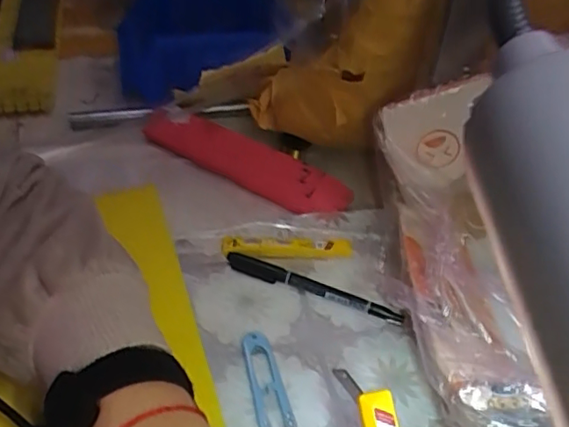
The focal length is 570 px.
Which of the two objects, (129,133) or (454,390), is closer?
(454,390)

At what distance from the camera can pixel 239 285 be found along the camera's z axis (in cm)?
43.8

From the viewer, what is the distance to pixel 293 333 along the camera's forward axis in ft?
1.351

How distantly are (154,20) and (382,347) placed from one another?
418 millimetres

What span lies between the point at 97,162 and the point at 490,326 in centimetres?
37.3

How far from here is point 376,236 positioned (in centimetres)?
47.7

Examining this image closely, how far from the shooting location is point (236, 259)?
450 mm

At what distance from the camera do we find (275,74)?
532mm

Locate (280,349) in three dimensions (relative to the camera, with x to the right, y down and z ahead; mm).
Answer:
(-3, 96, 405)

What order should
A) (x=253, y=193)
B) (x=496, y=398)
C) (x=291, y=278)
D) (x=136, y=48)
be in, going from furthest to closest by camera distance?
1. (x=136, y=48)
2. (x=253, y=193)
3. (x=291, y=278)
4. (x=496, y=398)

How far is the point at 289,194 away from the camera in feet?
1.640

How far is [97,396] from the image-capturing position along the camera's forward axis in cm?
26.9

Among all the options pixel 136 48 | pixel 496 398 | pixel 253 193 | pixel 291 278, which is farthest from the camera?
pixel 136 48

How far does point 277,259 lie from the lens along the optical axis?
1.481ft

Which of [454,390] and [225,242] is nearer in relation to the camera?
[454,390]

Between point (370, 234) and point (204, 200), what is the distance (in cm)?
14.6

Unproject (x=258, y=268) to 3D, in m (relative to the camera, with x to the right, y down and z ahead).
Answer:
(-0.020, 0.043, 0.443)

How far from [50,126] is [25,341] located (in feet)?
1.030

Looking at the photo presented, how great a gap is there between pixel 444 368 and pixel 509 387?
0.039 metres

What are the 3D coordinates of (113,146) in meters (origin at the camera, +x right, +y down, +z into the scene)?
(-0.163, -0.064, 0.544)

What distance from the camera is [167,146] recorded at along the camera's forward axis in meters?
0.547

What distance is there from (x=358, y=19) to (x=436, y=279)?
0.624 feet
